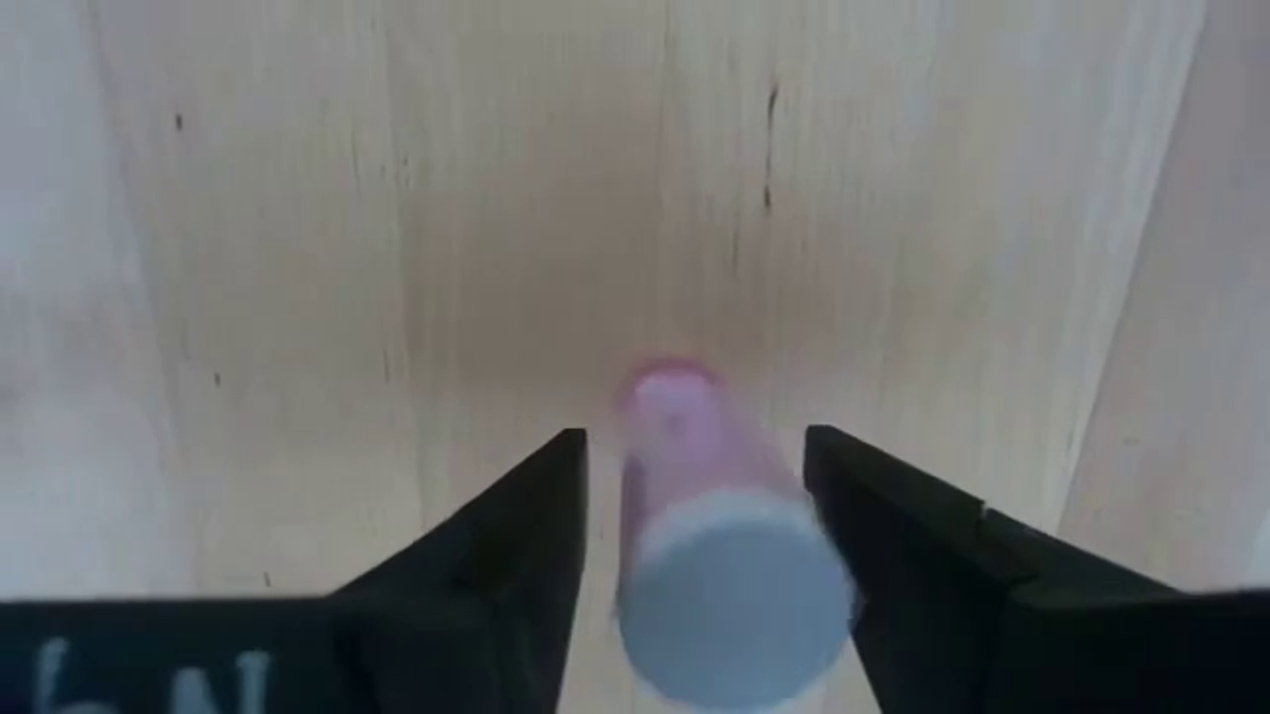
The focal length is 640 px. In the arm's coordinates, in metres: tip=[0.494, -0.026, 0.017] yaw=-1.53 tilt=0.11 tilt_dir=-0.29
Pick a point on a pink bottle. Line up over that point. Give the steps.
Pink bottle: at (705, 526)
Spot straight below the gripper: (700, 461)
Gap right in the picture ≈ -0.004 m
Gap up in the picture ≈ 0.008 m (measured parallel to the ground, though from here the point appears below the landing spot)
Picture right, in the arm's axes = (cos(yaw), sin(yaw)) = (cos(-1.53), sin(-1.53)) = (0.041, -0.999)
Picture up, in the arm's axes = (-sin(yaw), cos(yaw)) = (0.999, 0.041)
Move = gap right × picture right + gap up × picture up = -0.004 × (0.041, -0.999) + 0.008 × (0.999, 0.041) = (0.008, 0.004) m
New position = tip + move = (0.494, -0.026) + (0.008, 0.004) = (0.502, -0.022) m
Length of the move = √(0.008² + 0.004²) = 0.009 m
Already lined up (within 0.02 m)? 0.009 < 0.02, so yes
